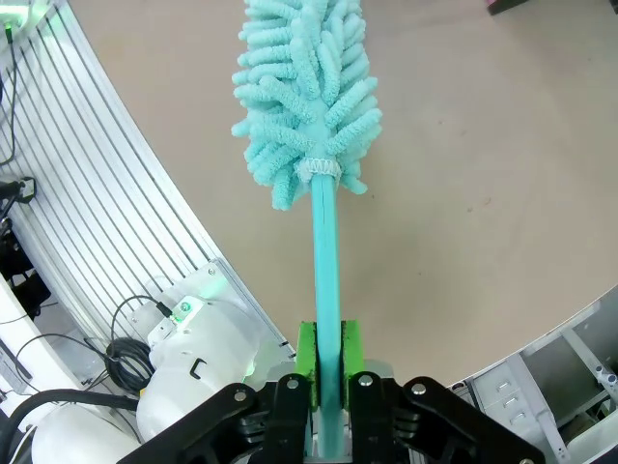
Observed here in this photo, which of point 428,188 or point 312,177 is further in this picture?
point 428,188

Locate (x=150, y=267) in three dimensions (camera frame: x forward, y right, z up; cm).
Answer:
(57.6, -27.9, -4.9)

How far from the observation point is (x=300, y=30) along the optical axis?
0.421 ft

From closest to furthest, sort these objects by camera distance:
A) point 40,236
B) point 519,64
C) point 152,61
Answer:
point 519,64, point 152,61, point 40,236

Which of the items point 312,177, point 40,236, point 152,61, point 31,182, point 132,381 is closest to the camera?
point 312,177

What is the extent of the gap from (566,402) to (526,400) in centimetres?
71.4

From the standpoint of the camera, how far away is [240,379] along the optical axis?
51.6 cm

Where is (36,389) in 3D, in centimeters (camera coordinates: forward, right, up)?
(60.9, -66.4, -36.6)

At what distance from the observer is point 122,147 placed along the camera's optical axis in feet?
1.653

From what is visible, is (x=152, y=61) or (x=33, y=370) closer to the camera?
(x=152, y=61)

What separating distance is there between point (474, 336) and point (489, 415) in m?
1.149

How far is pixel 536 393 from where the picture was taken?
3.668 ft

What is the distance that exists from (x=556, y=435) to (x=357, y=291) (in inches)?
45.73

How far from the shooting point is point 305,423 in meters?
0.086

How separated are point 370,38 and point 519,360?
1533mm

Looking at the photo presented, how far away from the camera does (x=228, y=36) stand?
1.030 ft

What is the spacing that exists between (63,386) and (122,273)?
0.325m

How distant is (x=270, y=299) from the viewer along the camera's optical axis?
1.358ft

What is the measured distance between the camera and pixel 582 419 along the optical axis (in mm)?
1321

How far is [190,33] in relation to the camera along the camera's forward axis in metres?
0.315

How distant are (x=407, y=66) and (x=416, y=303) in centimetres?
26.6

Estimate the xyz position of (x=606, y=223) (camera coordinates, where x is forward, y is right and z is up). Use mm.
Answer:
(333, 390, 21)

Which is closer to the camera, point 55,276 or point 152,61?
point 152,61
